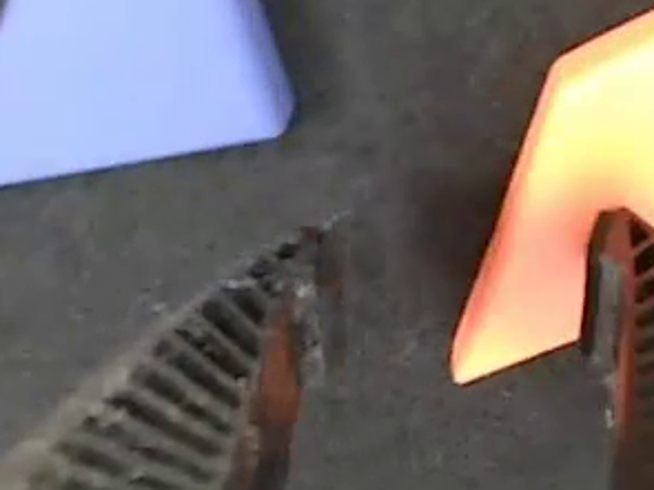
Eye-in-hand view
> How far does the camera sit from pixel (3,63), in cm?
12.0cm
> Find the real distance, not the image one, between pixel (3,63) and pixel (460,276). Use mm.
64mm
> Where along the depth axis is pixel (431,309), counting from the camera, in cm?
14.1cm
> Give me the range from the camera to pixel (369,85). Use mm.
122mm
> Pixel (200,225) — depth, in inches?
5.5in
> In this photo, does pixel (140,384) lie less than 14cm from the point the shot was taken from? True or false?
true
